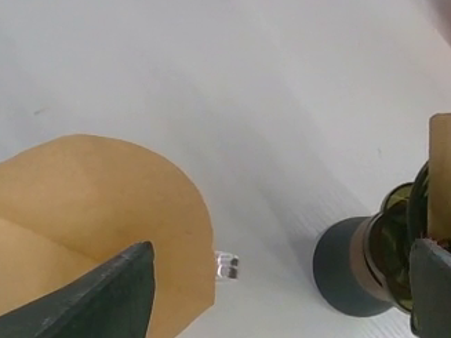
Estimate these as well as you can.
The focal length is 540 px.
How much left-right adjustment before the fingers are lined up with the brown filter near <59, 207>?

Left 4.2 inches.

Along the gripper's pointing direction, would the brown filter near <59, 207> lie beyond a 1.2 inches advance? Return a boolean.

True

